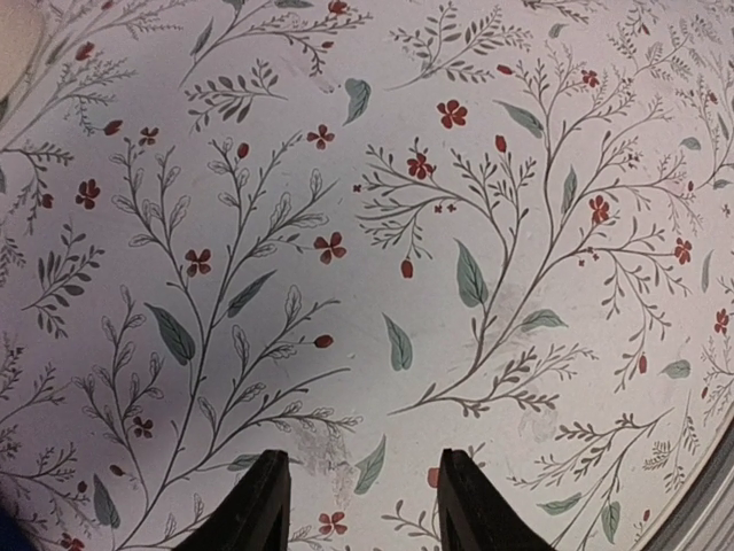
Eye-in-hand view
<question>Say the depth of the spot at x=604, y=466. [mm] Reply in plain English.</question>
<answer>Approximately 171 mm.</answer>
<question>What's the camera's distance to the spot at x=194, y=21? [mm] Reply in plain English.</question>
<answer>Approximately 185 mm.</answer>
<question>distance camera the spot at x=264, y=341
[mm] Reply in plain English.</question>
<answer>Looks like 169 mm.</answer>
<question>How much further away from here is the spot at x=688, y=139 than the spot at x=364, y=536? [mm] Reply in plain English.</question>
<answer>I'd say 38 mm.</answer>
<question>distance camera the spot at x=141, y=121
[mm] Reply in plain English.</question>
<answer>177 mm or so.</answer>
